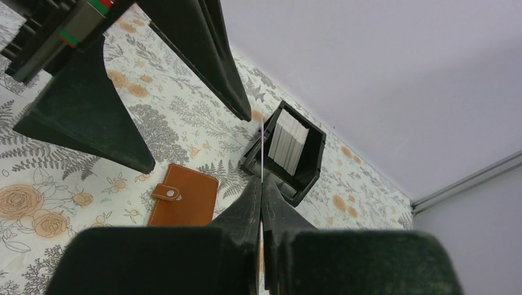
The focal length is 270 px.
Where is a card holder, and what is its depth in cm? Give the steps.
Location: (185, 195)
Edge pixels: (151, 193), (214, 203)
Apparent size = sqrt((214 - 151)^2 + (203 - 193)^2) = 64 px
True size ≈ 8.7 cm
Depth = focal length * true size / apparent size = 270 * 8.7 / 64 = 36.7 cm
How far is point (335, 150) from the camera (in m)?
0.71
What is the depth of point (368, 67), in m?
0.65
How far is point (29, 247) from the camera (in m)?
0.26
